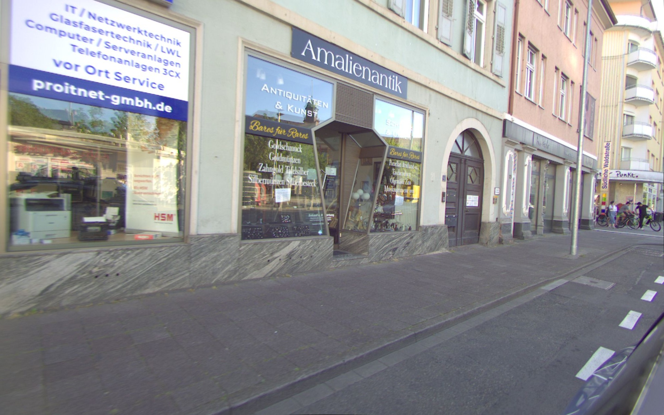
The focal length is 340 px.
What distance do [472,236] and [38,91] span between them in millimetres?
10104

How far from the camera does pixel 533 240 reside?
36.9 feet

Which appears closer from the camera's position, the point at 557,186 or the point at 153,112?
the point at 153,112

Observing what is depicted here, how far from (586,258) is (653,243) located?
295 inches

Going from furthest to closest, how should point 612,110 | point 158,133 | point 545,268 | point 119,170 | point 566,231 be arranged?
point 612,110 > point 566,231 > point 545,268 > point 158,133 > point 119,170

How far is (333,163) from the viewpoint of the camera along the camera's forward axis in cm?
734

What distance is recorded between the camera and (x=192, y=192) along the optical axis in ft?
15.0

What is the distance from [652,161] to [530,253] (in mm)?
32171

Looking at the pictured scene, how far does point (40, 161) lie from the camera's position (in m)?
13.2

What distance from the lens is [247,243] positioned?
504 centimetres

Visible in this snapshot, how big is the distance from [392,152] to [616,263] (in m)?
6.19

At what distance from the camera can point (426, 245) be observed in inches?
319

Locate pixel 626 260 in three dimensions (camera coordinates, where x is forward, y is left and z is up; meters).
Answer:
(8.81, -7.68, -1.42)

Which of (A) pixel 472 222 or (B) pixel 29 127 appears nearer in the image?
(A) pixel 472 222

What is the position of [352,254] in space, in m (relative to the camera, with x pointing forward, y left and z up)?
(6.60, -0.48, -0.94)

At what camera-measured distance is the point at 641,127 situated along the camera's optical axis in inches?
1174

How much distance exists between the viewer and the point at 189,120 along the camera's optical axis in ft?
14.7

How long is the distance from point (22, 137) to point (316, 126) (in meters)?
13.0

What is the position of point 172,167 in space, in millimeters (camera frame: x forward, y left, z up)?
(4603, 2080, 460)

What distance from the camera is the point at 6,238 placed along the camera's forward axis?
11.5ft

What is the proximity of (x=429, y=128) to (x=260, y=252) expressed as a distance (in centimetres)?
511

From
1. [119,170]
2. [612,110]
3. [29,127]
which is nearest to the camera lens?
[119,170]
